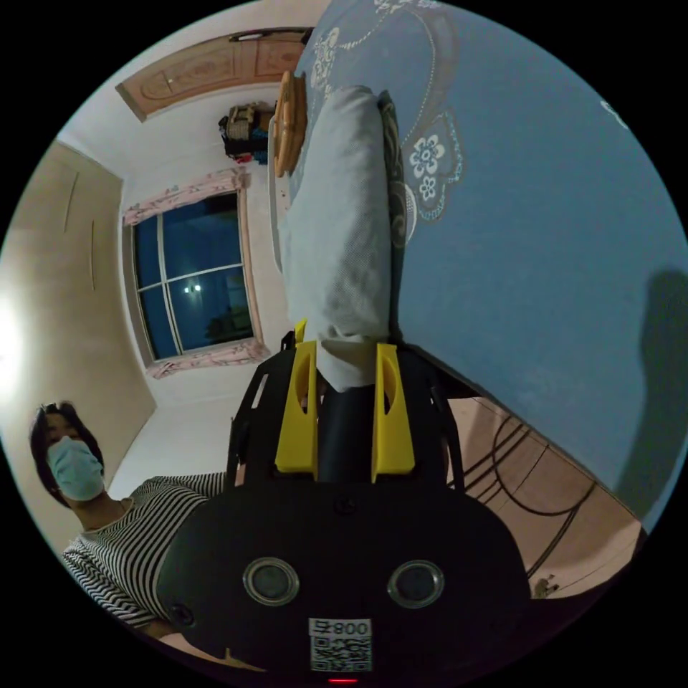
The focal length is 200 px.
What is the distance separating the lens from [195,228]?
2664mm

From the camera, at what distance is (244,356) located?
3627 mm
